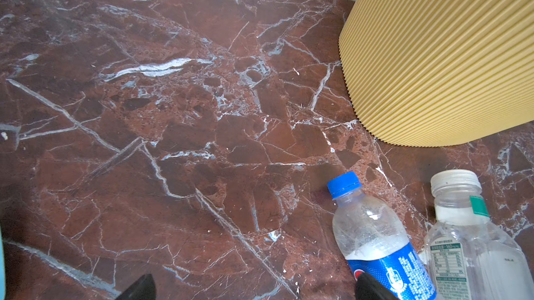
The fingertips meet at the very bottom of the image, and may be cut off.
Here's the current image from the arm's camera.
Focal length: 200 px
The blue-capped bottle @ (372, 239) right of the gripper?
yes
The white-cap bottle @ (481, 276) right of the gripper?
yes
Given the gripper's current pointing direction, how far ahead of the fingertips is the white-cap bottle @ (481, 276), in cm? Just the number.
5.3
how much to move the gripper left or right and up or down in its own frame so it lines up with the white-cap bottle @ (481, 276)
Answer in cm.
19.3 to the right, 6.5 down
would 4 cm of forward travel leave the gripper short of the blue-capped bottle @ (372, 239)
yes
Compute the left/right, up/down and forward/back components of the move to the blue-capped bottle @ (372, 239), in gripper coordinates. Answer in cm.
10.0 to the right, 3.8 down, 6.6 forward
